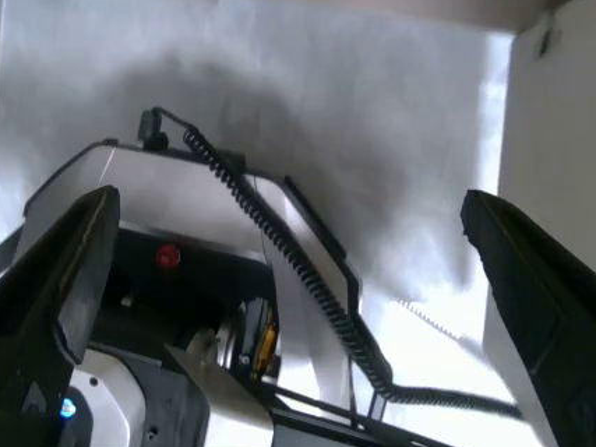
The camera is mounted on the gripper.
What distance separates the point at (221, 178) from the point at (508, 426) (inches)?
25.9 inches

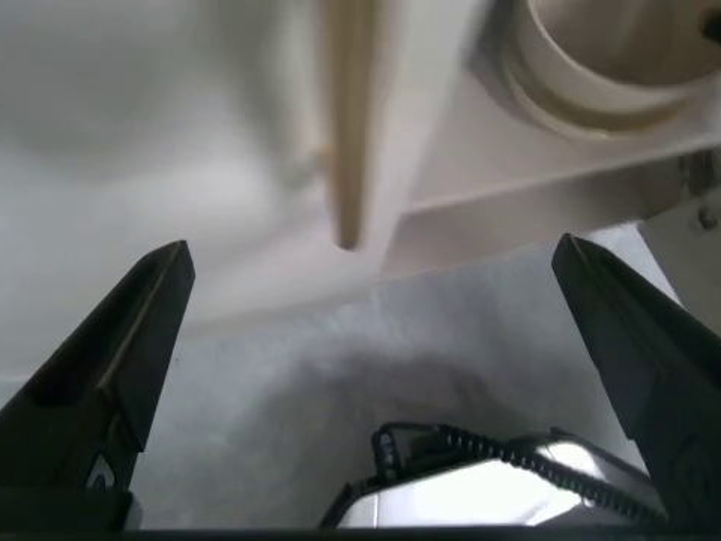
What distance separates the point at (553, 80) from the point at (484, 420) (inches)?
20.7 inches

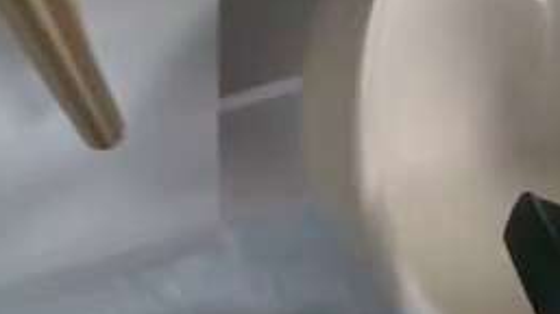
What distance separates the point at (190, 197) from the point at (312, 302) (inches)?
13.4 inches

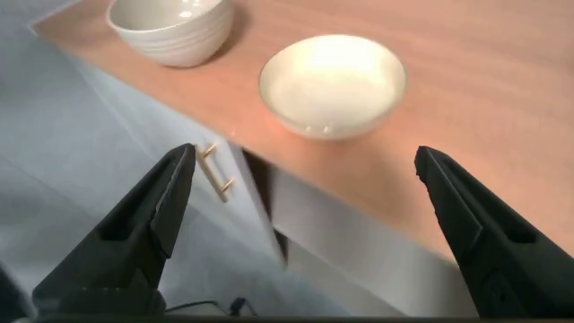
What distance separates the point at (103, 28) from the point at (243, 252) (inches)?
31.1 inches

